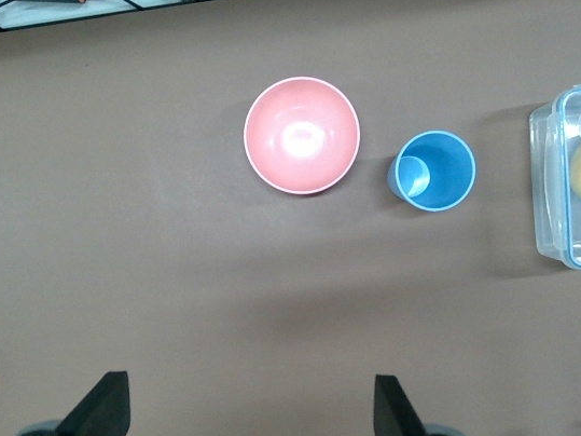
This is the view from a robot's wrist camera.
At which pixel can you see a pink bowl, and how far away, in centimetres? [302, 134], 53 cm
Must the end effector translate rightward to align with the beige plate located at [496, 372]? No beige plate visible
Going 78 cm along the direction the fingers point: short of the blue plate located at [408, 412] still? Not in the image
